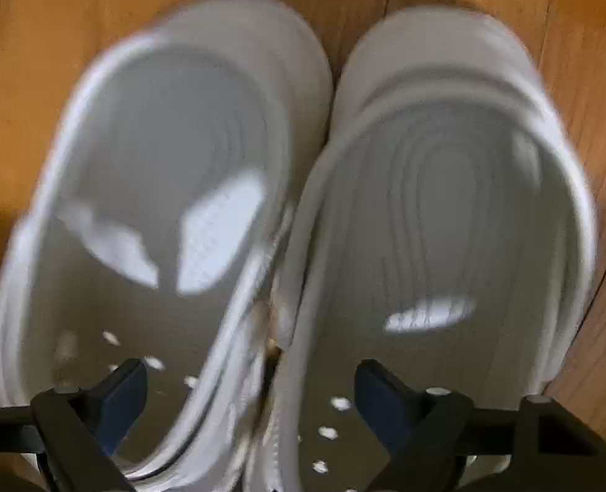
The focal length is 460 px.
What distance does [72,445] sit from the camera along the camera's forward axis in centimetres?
6.8

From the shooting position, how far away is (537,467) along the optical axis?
0.211 feet

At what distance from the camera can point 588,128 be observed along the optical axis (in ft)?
0.729

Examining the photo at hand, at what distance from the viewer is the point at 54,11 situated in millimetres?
227

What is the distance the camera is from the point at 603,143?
0.224 meters

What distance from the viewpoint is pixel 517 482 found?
2.40 inches

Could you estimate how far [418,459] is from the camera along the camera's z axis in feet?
0.234

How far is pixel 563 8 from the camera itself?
20.1 centimetres

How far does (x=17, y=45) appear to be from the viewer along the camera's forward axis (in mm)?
235
